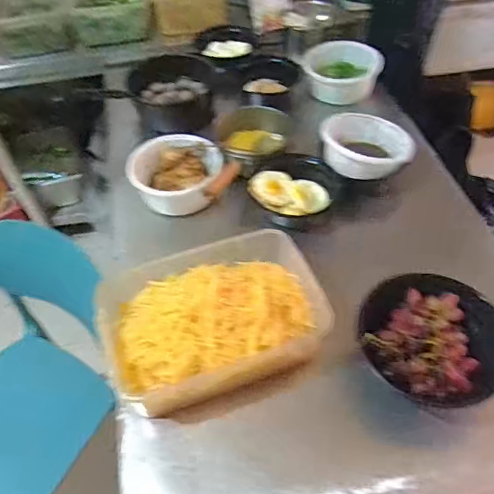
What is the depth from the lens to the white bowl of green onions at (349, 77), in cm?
113.3
